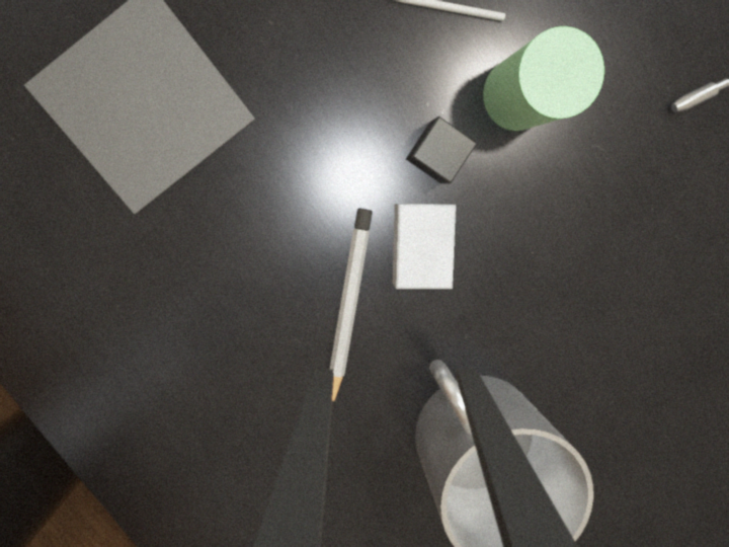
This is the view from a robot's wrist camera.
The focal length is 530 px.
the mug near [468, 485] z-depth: 39 cm
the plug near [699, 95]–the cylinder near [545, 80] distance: 14 cm
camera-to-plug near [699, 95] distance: 35 cm
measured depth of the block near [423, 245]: 34 cm
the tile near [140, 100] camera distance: 33 cm
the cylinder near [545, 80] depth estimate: 28 cm
